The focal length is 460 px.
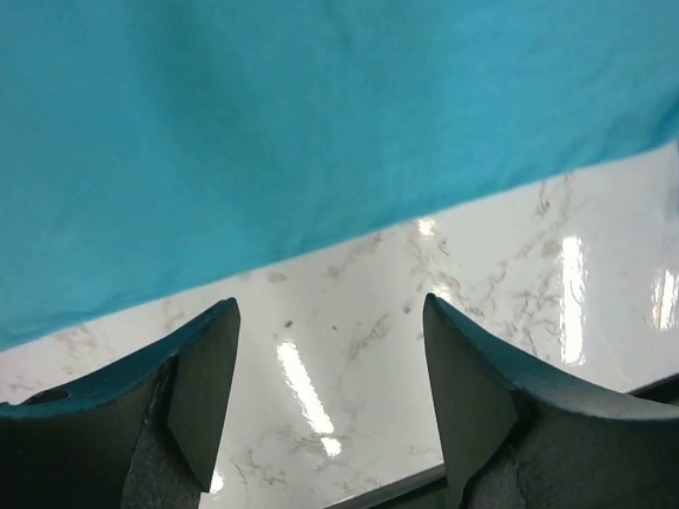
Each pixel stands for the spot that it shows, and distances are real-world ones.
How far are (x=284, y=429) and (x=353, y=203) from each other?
0.166 meters

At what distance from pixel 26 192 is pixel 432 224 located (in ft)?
0.645

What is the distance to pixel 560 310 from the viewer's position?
309 millimetres

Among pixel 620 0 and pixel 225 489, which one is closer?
pixel 620 0

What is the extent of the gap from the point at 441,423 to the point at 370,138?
5.49 inches

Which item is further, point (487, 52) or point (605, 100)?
point (605, 100)

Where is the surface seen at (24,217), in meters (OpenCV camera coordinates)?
(-0.142, -0.017, 0.204)

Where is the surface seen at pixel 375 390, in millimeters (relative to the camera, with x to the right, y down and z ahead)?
(24, 91, 309)

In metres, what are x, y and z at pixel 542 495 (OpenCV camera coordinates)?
(0.030, 0.035, 0.067)

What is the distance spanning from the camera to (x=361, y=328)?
11.02 inches

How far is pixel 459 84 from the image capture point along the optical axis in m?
0.217

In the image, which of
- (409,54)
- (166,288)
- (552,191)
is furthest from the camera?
(552,191)

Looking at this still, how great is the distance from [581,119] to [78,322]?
282 millimetres

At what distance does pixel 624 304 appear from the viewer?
32.0cm

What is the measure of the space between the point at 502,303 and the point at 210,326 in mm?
225

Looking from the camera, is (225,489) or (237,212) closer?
(237,212)

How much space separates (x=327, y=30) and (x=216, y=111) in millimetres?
59

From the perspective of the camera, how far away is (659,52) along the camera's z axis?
0.231m

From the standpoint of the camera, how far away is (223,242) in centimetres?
23.2

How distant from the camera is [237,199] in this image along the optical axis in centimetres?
22.2

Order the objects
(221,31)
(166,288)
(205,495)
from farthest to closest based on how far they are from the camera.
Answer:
(205,495)
(166,288)
(221,31)

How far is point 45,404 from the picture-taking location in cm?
6.7

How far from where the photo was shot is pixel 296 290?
256 millimetres
